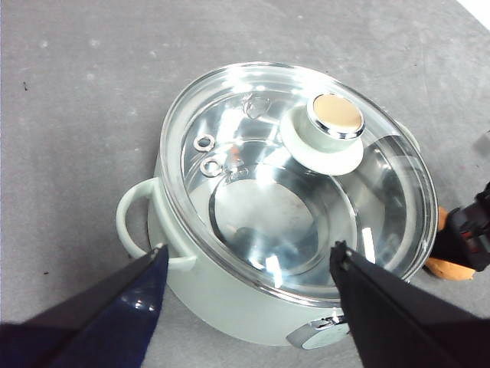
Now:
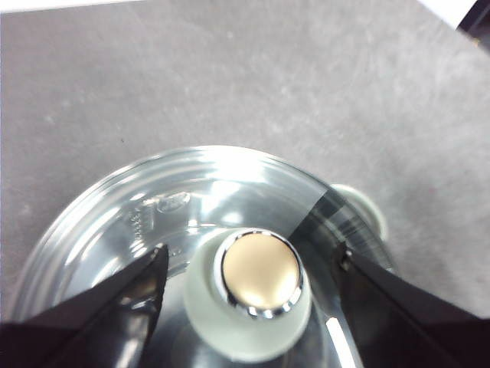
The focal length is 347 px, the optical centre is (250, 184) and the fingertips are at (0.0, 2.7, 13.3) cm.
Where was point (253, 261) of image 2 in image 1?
[333, 108]
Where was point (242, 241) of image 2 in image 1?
[326, 97]
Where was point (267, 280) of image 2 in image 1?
[343, 119]
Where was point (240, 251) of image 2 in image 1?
[324, 101]
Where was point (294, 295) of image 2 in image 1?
[360, 130]
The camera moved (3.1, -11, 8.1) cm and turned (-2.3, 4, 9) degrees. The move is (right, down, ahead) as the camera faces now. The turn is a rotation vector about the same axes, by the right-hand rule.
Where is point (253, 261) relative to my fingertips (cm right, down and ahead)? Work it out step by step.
In image 1: (333, 108)
Lens distortion: small
Without the rotation = (333, 108) rotated by (2.3, -4, -9) degrees = (295, 84)
Disparity in y = 84 - 261 = -177 px
Pixels from centre = 84 - 184 = -100 px
Depth = (focal length · move down - pixels from centre · move ahead) / disparity = (347 · (-11) - (-100) · 8.1) / (-177) = (-3817 - (-810)) / (-177) = -3007 / (-177) = 17.0 cm
Right of the camera = (x - centre x) · depth / focal length = (253 - 250) · 17.0 / 347 = 0.1 cm
Down from the camera = (y - centre y) · depth / focal length = (261 - 184) · 17.0 / 347 = 3.8 cm
From the fingertips = (right, down, depth) - fingertips = (0.1, 3.8, 17.0) - (0.0, 2.7, 13.3) = (0.1, 1.1, 3.7) cm
If I closed now, would that point be between the fingertips? no
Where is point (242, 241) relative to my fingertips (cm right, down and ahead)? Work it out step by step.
In image 1: (326, 97)
Lens distortion: small
Without the rotation = (326, 97) rotated by (2.3, -4, -9) degrees = (286, 74)
Disparity in y = 74 - 241 = -167 px
Pixels from centre = 74 - 184 = -110 px
Depth = (focal length · move down - pixels from centre · move ahead) / disparity = (347 · (-11) - (-110) · 8.1) / (-167) = (-3817 - (-891)) / (-167) = -2926 / (-167) = 17.5 cm
Right of the camera = (x - centre x) · depth / focal length = (242 - 250) · 17.5 / 347 = -0.4 cm
Down from the camera = (y - centre y) · depth / focal length = (241 - 184) · 17.5 / 347 = 2.9 cm
From the fingertips = (right, down, depth) - fingertips = (-0.4, 2.9, 17.5) - (0.0, 2.7, 13.3) = (-0.4, 0.2, 4.2) cm
If I closed now, would that point be between the fingertips? no
